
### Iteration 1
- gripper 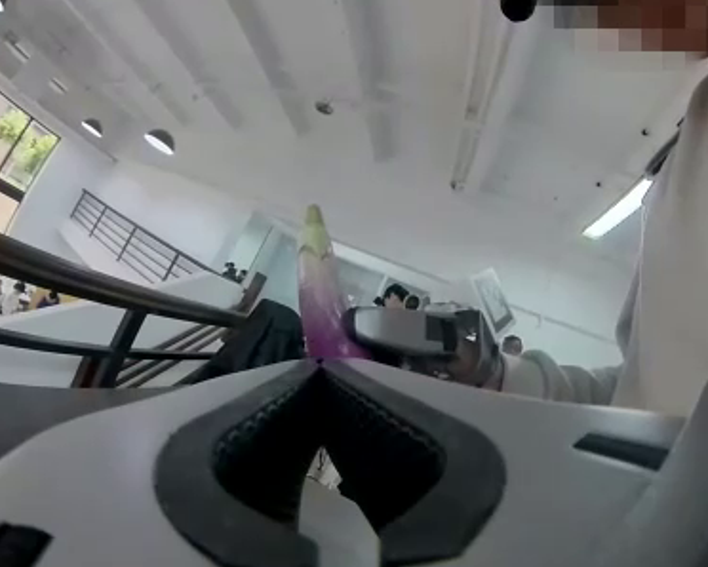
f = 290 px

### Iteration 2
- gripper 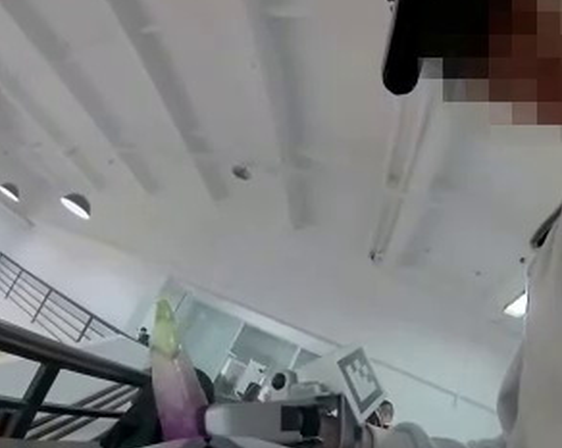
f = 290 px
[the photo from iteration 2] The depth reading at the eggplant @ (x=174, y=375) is 0.6 ft.
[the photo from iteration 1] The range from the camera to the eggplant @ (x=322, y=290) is 0.7 ft.
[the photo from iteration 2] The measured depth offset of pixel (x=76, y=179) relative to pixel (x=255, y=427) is 16.0 ft.
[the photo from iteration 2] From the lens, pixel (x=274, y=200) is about 14.2 ft away.
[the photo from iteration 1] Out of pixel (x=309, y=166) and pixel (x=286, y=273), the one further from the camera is pixel (x=286, y=273).
